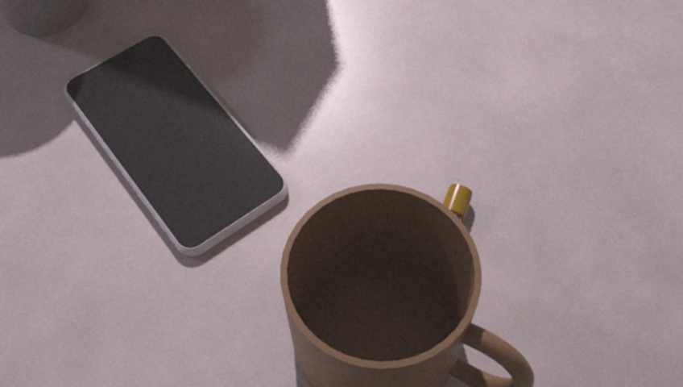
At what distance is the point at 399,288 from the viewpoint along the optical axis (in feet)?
1.399

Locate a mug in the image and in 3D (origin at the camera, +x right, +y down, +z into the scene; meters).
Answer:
(388, 294), at (0.026, 0.056, 0.425)

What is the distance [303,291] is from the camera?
1.333 ft

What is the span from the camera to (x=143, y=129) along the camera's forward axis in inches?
18.79

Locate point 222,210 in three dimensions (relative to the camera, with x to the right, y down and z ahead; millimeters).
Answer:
(-69, 10, 448)

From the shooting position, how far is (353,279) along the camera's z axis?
1.409 feet

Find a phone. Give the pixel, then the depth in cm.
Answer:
(175, 144), 47.1 cm

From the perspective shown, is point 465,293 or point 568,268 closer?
point 465,293

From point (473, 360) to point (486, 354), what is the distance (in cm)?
7.4

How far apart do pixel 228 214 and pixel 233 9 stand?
0.168 meters

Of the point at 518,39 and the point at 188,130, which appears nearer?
the point at 188,130

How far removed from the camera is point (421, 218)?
37.7 cm

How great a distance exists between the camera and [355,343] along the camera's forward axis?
0.411m

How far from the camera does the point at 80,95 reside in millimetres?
491

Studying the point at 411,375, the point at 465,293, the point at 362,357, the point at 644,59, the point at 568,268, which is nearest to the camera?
the point at 411,375

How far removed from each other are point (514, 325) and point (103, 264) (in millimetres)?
233

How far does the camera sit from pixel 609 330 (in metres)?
0.417

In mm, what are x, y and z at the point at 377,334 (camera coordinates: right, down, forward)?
(19, 75, 413)

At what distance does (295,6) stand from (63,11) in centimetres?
15.6
